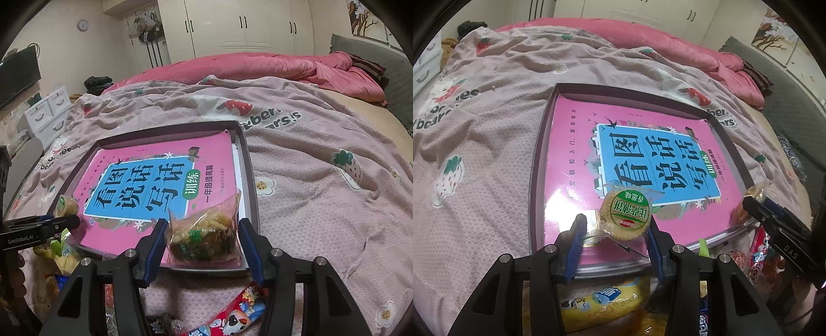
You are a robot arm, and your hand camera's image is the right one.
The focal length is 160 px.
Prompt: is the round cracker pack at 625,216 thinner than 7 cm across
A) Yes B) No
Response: A

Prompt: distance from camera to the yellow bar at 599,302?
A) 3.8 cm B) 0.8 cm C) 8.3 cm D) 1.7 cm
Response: C

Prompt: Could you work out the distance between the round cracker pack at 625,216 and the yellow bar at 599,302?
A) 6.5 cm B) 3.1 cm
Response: A

